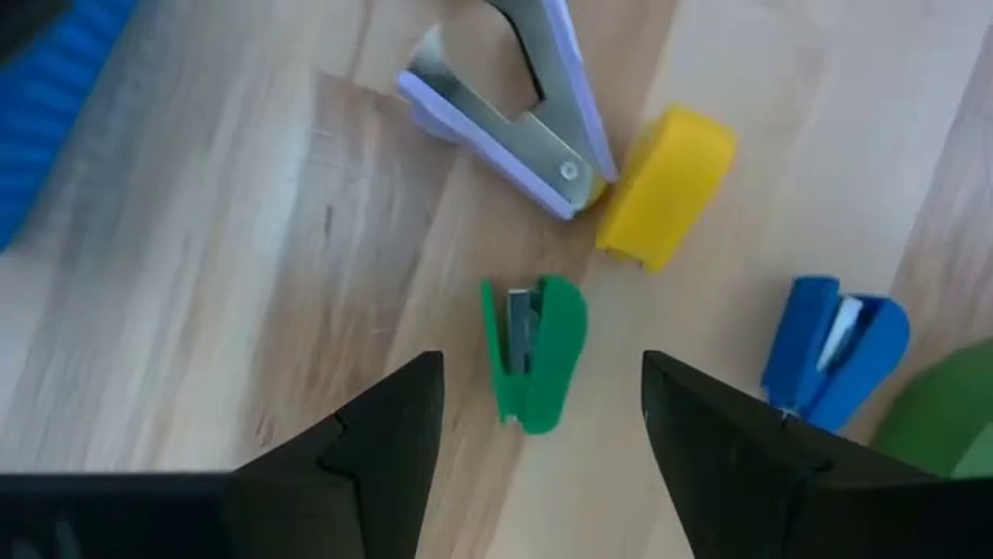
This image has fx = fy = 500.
### Trading the positions of the small green stapler at (532, 350) and the small blue stapler at (832, 350), which of them, the small blue stapler at (832, 350) or the small green stapler at (532, 350), moves to the left?
The small blue stapler.

### If I push the small blue stapler at (832, 350) from its right side, will it move toward the centre or away from the centre of the photo?
Toward the centre.

### Calling sorted(objects, key=lambda o: o.y) on pixel coordinates with y pointing down, which is last, the purple staple remover at (540, 154) or the small blue stapler at (832, 350)?
The small blue stapler.

